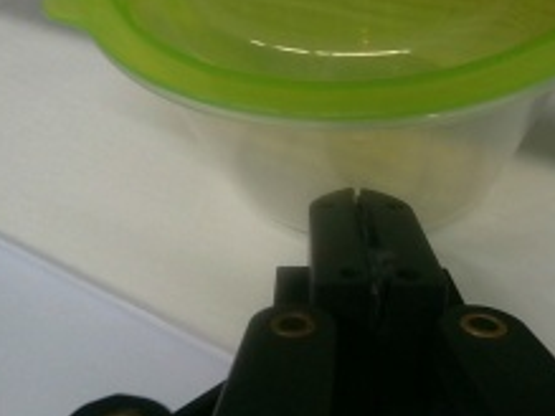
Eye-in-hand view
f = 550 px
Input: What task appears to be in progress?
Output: The gripper appears to be approaching or interacting with a lidded plastic container.
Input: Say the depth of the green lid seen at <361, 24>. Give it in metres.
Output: ~0.186 m.
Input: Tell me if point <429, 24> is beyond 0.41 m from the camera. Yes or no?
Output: No.
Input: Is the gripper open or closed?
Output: Closed, or nearly so
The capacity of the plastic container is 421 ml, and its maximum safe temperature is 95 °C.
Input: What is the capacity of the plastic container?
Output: The capacity of the plastic container is 421 ml.
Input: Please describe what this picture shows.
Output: A black robotic gripper is positioned in front of a translucent plastic container with a green lid, which rests on a white surface.
